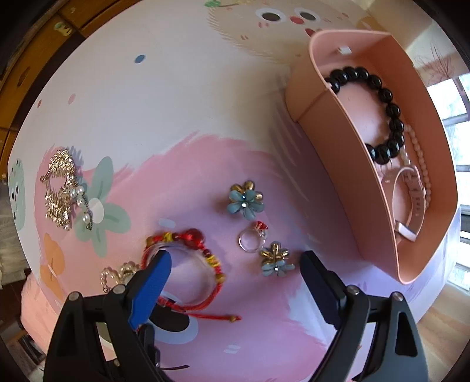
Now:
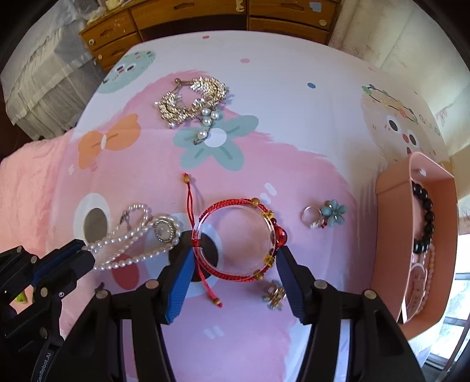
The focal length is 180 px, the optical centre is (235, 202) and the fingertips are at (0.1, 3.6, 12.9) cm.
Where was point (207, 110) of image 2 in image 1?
[73, 190]
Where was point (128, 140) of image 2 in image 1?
[61, 259]
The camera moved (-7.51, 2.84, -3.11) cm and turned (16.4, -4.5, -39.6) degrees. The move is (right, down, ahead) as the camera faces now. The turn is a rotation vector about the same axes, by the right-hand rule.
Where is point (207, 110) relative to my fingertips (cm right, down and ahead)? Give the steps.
In image 1: (73, 190)
Lens distortion: too large to triangulate
Depth by eye: about 15.7 cm
Right of the camera: about -2.8 cm
Down from the camera: about -9.0 cm
Offset = (right, down, depth) - fingertips = (-2.8, -9.0, 15.7) - (0.1, 3.6, 12.9) = (-2.9, -12.6, 2.8) cm
Between the fingers? no
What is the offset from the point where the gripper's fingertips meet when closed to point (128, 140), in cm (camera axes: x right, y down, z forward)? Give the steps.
In image 1: (61, 259)
Lens distortion: too large to triangulate
Depth by eye: about 16.0 cm
Right of the camera: about -11.5 cm
Down from the camera: about -6.6 cm
Offset = (right, down, depth) - fingertips = (-11.5, -6.6, 16.0) - (0.1, 3.6, 12.9) = (-11.6, -10.2, 3.1) cm
Between the fingers? no
